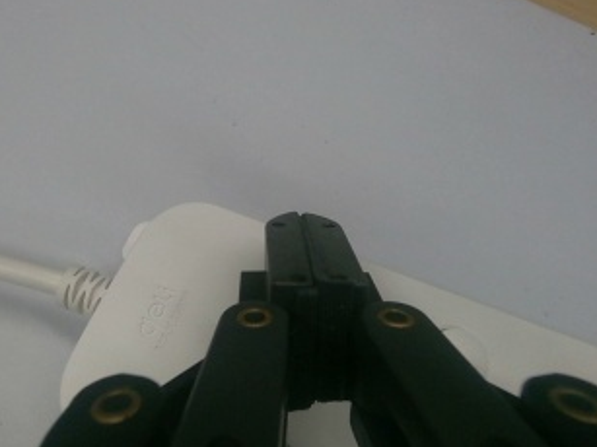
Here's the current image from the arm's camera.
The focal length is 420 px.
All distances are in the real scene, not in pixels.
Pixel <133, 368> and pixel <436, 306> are 3.1 inches apart.
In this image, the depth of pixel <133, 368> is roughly 3.8 inches.
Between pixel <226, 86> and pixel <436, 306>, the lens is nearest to pixel <436, 306>.
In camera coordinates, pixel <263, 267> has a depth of 3.9 inches.
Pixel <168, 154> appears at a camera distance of 6.4 inches.
